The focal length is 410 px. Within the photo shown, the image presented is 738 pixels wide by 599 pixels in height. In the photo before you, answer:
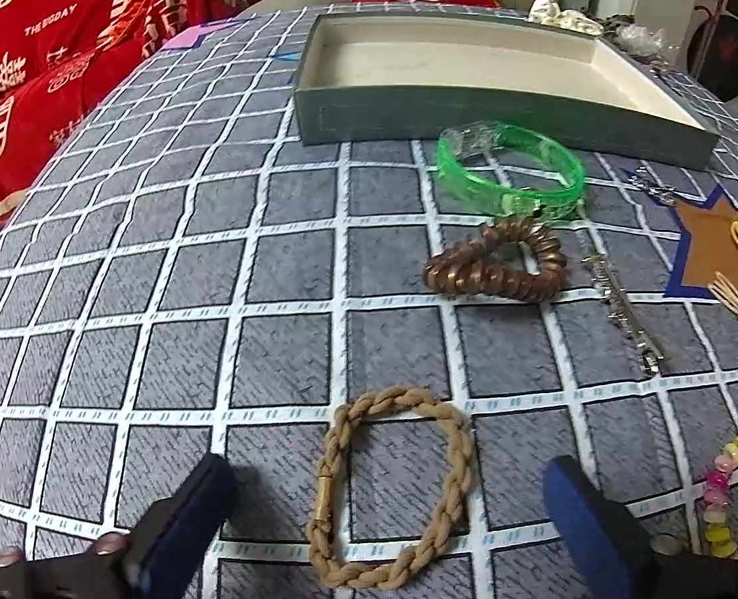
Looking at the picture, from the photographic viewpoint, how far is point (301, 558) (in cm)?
9.7

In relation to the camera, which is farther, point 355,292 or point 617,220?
point 617,220

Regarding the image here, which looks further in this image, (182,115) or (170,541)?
(182,115)

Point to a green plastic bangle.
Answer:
(510, 169)

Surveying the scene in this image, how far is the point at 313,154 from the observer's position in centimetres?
21.2

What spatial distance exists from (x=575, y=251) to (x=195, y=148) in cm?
22.0

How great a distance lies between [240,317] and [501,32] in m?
0.38

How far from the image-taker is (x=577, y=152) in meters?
0.22

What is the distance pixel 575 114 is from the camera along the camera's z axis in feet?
0.67

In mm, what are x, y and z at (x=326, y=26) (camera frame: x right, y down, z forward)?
(-43, -262, 329)

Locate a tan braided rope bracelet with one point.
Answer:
[393, 489]

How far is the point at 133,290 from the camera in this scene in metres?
0.16

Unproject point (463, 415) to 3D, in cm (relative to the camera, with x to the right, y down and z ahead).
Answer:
(3.0, 3.6, 12.2)

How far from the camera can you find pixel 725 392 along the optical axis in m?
0.12

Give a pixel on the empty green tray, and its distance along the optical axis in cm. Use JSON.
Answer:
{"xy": [490, 109], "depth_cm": 20.4}

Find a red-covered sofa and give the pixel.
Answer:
(50, 56)

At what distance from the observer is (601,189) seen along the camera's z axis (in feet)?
0.65

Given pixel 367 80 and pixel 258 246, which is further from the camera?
pixel 367 80

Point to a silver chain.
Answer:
[627,309]

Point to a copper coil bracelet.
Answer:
(500, 262)

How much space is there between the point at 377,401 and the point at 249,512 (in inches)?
2.04

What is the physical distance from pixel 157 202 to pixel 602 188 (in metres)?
0.24

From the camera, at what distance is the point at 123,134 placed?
0.866 ft
